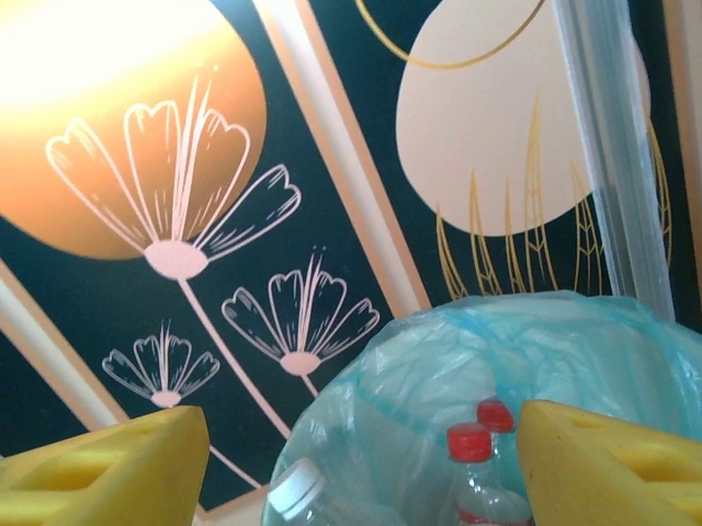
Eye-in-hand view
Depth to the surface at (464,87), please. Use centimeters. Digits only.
41.0
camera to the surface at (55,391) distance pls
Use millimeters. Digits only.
444
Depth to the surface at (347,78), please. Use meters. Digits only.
0.390
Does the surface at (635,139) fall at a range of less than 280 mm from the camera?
No
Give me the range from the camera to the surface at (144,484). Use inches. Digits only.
2.7
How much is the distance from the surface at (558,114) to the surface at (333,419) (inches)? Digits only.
14.4
